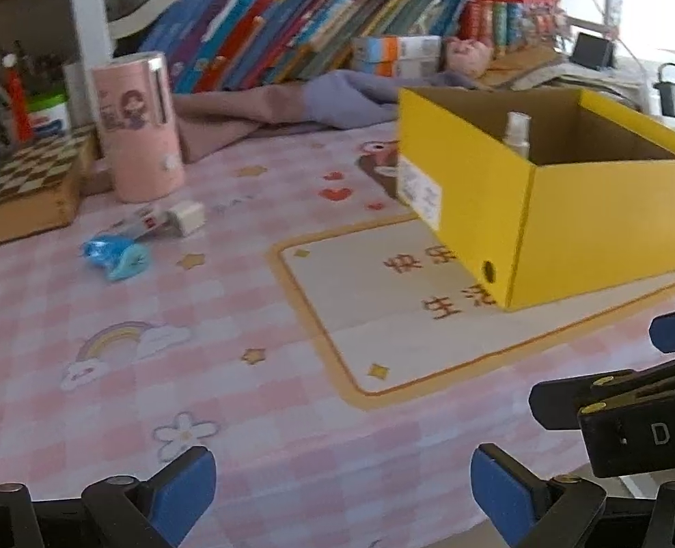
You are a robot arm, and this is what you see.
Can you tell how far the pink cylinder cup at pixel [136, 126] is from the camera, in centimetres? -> approximately 51.4 centimetres
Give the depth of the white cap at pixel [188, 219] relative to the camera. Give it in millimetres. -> approximately 481 millimetres
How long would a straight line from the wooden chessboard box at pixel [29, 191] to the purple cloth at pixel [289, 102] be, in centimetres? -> approximately 37.5 centimetres
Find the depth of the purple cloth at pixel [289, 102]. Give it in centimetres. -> approximately 70.6 centimetres
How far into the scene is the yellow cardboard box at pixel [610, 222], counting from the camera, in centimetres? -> approximately 35.4 centimetres
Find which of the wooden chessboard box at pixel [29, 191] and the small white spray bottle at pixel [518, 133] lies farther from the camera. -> the wooden chessboard box
